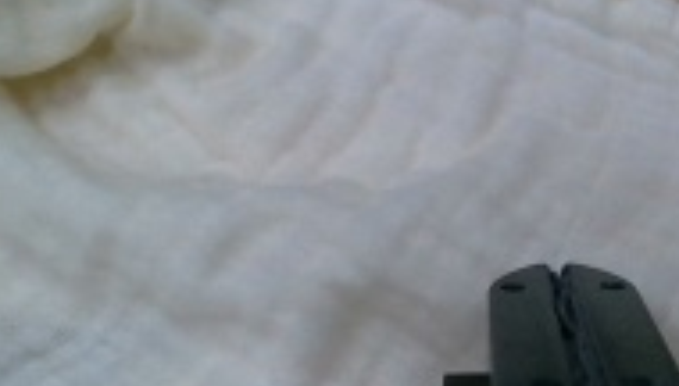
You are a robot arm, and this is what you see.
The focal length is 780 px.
Query: Depth of the surface at (280, 323) from the viewer?
Result: 98 mm
Query: Please verify whether the lens is less than 40 mm from the surface at (87, 298).
Result: no
Query: Please report the distance between the lens and the surface at (41, 5).
Result: 139 mm
Query: What's the range from the camera to the surface at (659, 255)?
Result: 114 mm
Query: What's the depth of the surface at (130, 5) in this frame?
Result: 139 mm
